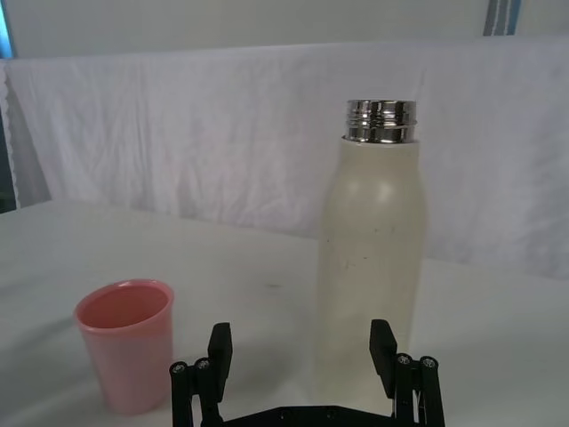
What's the distance from my viewpoint to the thermos seen at [373, 258] in meters? Return JSON.

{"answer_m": 0.207}

Compare the pink cup lid seen at [126, 342] with the spot at pixel [176, 284]: which one is closer to the camera? Return JSON.

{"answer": "pink cup lid seen at [126, 342]"}

Which of the spot at pixel [224, 186] and the spot at pixel [394, 260] is the camera farther from? Return JSON.

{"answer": "spot at pixel [224, 186]"}

distance camera the spot at pixel [143, 351]
Report lengths in meters. Return JSON.

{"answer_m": 0.244}

